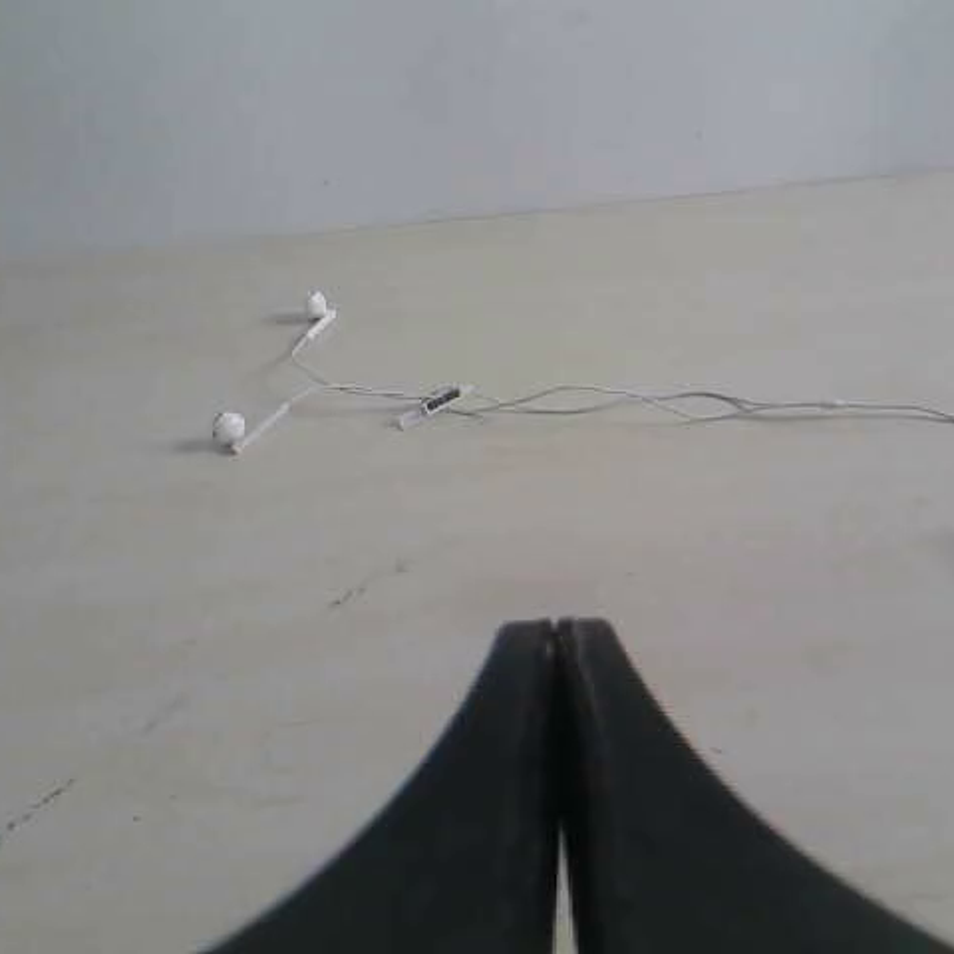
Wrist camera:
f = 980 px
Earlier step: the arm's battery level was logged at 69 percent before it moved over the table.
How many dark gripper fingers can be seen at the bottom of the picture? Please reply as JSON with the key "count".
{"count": 2}
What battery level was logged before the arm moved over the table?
69 percent
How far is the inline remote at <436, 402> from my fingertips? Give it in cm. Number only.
37.3
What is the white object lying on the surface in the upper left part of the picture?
It is a pair of white wired earphones.
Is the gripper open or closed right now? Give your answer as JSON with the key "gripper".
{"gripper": "closed"}
